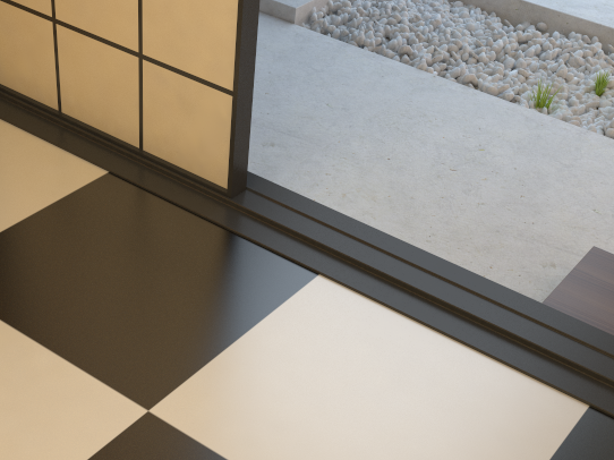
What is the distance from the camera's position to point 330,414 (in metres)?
1.94

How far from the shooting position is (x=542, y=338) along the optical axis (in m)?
2.18

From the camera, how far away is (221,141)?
2.48 meters

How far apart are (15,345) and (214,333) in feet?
1.37

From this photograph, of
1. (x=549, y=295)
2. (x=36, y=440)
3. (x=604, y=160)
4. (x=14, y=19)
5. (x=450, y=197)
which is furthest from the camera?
(x=604, y=160)

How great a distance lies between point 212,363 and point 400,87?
1.69 metres

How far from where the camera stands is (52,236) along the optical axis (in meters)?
2.34

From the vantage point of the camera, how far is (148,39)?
2.47m

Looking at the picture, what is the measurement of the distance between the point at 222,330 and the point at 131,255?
13.2 inches

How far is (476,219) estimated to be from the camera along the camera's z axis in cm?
283

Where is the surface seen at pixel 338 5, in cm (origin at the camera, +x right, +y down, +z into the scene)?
(11, -85, 397)

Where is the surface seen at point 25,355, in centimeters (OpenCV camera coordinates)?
(-57, 25, 199)

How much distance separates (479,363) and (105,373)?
781 mm

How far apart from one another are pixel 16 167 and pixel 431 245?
111 cm

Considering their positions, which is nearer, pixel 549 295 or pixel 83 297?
pixel 83 297

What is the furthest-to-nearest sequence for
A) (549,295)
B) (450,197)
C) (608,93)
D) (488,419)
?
(608,93) → (450,197) → (549,295) → (488,419)

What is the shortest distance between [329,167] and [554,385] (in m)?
1.14

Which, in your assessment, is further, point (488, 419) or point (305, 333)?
point (305, 333)

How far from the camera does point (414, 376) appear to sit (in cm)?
206

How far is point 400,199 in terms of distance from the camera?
2.88 meters

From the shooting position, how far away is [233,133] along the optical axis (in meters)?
2.42

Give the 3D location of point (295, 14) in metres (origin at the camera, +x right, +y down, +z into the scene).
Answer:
(-0.05, -0.79, 3.81)

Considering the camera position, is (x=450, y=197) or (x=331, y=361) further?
(x=450, y=197)
